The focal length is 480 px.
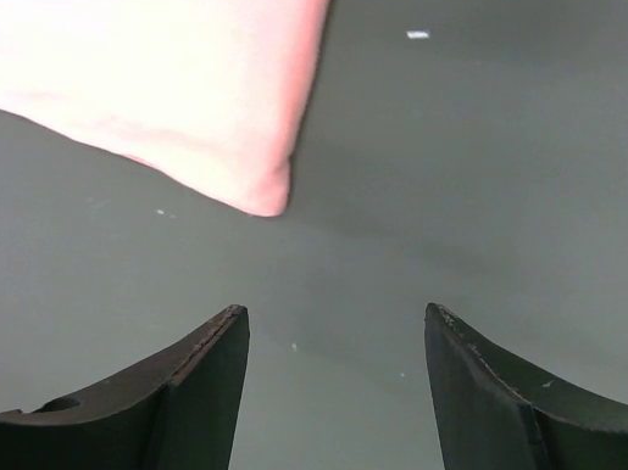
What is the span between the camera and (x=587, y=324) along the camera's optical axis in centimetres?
17.1

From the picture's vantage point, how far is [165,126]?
0.21m

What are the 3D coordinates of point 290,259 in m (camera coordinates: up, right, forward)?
(-0.011, -0.010, 0.214)

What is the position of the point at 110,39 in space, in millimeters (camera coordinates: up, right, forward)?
(86, -89, 215)

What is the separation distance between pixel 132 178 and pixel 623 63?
8.35 inches

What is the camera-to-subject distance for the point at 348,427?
220 millimetres

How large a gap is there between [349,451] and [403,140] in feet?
0.48

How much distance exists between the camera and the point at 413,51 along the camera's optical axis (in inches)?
6.98

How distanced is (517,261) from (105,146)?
19.0 centimetres

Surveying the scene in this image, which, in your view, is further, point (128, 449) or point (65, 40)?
point (65, 40)

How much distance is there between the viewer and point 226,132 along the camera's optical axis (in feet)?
0.65

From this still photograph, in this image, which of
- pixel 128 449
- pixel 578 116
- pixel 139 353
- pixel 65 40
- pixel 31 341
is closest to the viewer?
pixel 128 449

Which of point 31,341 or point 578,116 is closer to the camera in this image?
point 578,116

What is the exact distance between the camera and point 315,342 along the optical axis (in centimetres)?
21.8

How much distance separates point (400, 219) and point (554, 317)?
69 mm

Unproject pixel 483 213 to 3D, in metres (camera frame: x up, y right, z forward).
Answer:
(0.008, 0.064, 0.178)

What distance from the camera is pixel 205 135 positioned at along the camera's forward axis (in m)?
0.20

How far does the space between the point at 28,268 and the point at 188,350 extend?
226 millimetres

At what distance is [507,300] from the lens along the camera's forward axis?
0.18m

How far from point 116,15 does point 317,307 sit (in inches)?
6.07

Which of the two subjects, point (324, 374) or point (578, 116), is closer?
point (578, 116)

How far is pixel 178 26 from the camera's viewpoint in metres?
0.20

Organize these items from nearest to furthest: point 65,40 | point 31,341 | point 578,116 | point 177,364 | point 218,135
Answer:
1. point 177,364
2. point 578,116
3. point 218,135
4. point 65,40
5. point 31,341
